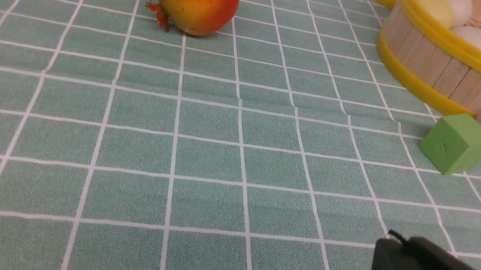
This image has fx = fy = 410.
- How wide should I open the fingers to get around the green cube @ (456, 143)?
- 1.9 in
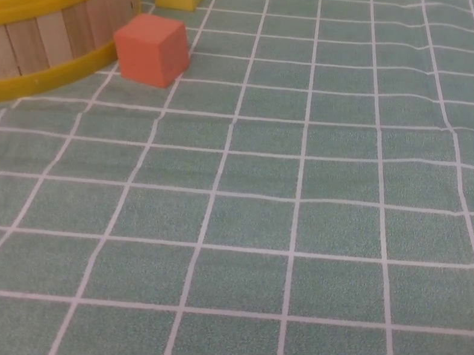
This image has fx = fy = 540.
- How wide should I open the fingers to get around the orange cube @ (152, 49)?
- 2.1 in
